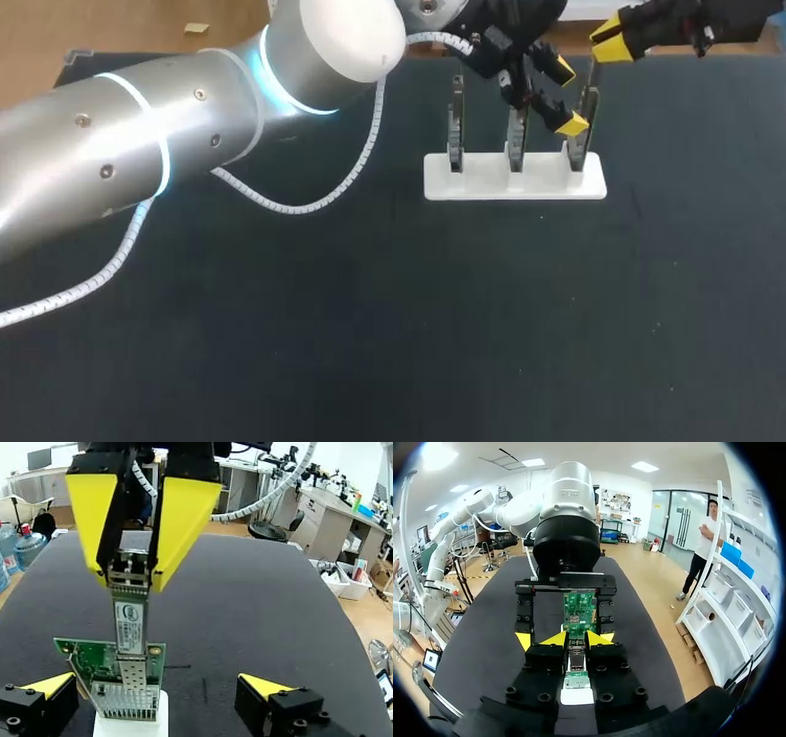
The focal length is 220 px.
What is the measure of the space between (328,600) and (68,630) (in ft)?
1.684

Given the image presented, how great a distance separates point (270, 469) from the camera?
6.849ft

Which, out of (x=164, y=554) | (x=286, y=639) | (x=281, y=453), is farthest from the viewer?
(x=281, y=453)

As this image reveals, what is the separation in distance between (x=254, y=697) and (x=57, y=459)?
322.5 cm

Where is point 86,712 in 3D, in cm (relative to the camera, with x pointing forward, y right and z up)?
(19.8, -11.9, -14.1)

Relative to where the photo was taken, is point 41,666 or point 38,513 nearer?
point 41,666

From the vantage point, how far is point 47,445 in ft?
6.398

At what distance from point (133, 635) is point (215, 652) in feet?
0.677

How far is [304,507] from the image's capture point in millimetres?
1709

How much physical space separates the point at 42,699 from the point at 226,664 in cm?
25.2

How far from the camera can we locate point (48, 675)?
0.217m

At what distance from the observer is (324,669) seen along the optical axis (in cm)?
29.5

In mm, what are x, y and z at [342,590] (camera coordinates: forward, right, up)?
(1660, 1322, 7)

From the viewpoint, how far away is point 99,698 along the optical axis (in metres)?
0.148

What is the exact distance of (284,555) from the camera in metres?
0.547

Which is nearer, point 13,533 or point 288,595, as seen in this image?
point 288,595

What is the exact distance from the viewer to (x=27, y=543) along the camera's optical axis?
1.125 meters

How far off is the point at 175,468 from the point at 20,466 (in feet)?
10.136

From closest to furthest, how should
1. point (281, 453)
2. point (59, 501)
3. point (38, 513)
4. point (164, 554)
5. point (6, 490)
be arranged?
point (164, 554)
point (38, 513)
point (6, 490)
point (281, 453)
point (59, 501)

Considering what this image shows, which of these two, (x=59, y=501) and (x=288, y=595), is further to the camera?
(x=59, y=501)

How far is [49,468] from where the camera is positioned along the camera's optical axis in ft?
5.429

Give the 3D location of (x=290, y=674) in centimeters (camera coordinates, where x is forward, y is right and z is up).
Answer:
(28.2, 14.0, -11.9)

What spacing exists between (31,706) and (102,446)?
0.134 metres
